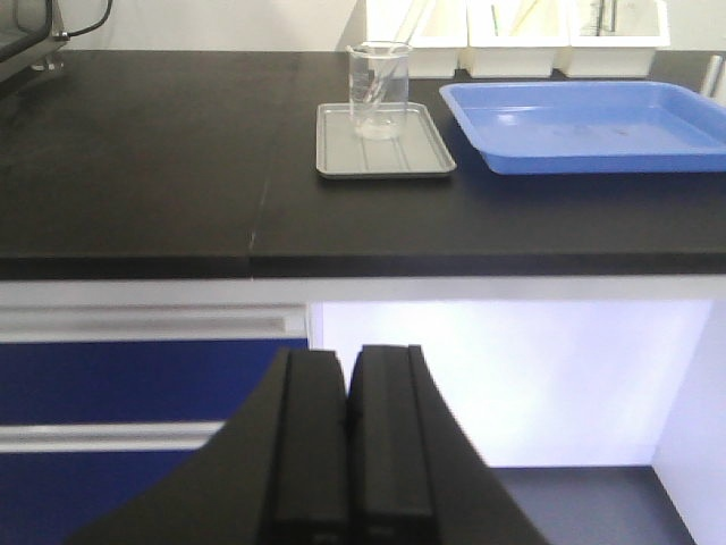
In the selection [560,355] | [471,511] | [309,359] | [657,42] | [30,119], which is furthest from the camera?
[560,355]

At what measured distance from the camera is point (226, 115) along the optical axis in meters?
0.75

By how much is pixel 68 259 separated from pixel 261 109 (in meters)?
0.39

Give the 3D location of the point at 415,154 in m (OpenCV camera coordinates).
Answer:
(0.070, -0.108, 0.628)

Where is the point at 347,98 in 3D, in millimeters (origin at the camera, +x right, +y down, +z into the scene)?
(-8, -225, 821)

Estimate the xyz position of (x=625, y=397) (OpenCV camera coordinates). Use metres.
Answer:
(0.509, 0.273, 1.062)

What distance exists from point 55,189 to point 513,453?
3.153 ft

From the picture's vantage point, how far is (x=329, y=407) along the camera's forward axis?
0.10 m

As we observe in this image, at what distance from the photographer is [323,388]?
4.23 inches

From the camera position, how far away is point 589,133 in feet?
2.27

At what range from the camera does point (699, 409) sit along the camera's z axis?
3.236 feet

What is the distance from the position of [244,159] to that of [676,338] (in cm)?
81.6

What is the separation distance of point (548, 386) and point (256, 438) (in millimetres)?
1047

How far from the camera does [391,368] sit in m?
0.11

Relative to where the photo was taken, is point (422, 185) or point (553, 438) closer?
point (422, 185)

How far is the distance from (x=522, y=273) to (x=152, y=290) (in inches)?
12.11

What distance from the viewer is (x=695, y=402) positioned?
997mm

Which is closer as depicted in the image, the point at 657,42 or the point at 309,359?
the point at 309,359

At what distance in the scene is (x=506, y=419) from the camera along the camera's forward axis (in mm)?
1081

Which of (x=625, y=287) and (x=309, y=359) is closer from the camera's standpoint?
(x=309, y=359)

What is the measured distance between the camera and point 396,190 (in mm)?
555

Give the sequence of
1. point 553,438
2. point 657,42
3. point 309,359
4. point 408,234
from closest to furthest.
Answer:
point 309,359, point 408,234, point 657,42, point 553,438

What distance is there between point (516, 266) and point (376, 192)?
0.519 feet
